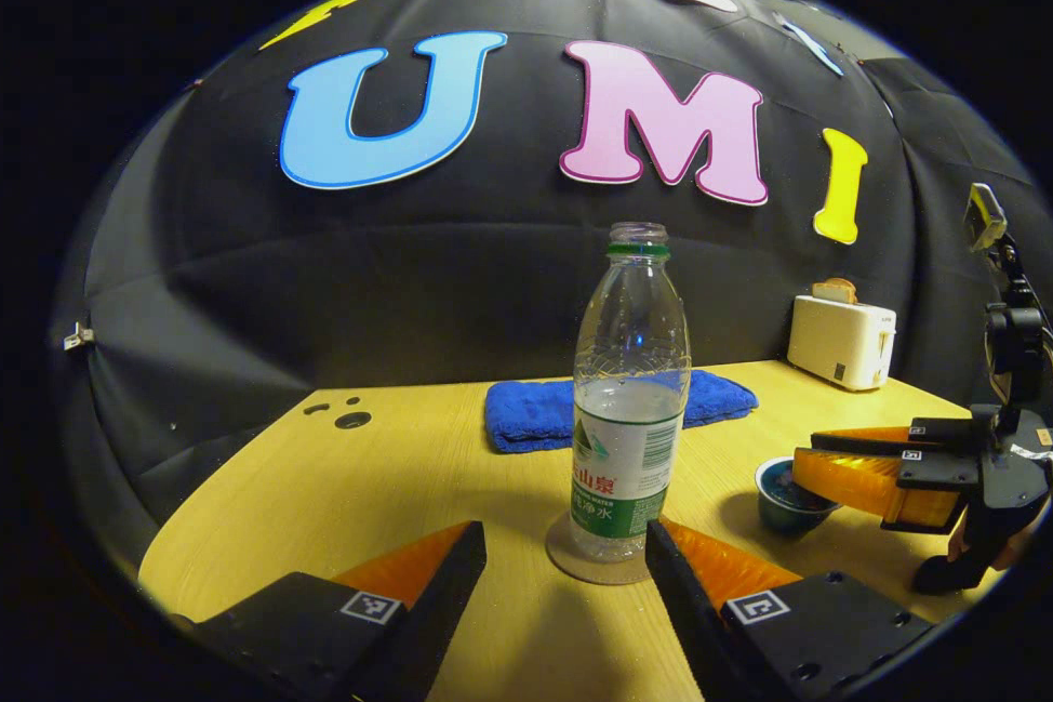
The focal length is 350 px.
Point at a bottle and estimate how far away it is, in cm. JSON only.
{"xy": [630, 379], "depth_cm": 15.9}
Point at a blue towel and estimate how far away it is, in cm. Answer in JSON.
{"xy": [530, 416], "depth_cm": 39.0}
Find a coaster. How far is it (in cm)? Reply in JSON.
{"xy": [607, 573], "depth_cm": 19.5}
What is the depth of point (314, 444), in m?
0.35
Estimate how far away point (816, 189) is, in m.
0.46
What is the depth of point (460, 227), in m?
0.40
